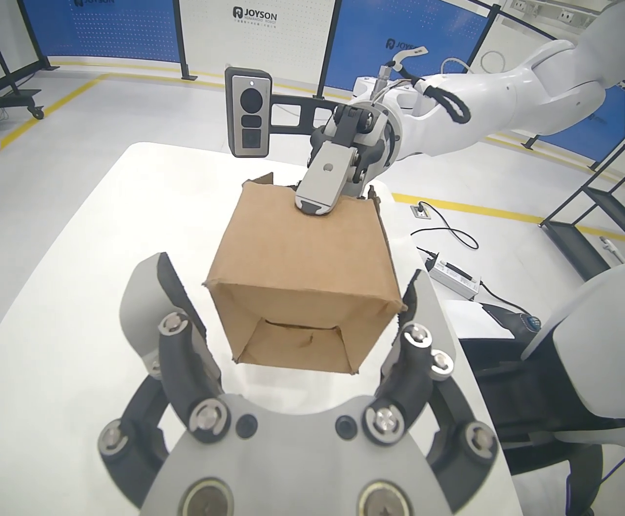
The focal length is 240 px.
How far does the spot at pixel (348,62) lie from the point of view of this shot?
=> Maybe 2329 millimetres.
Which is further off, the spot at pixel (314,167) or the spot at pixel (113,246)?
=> That's the spot at pixel (113,246).
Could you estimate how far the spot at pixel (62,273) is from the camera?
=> 284 millimetres.
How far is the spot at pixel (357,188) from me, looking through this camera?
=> Roughly 151 millimetres.
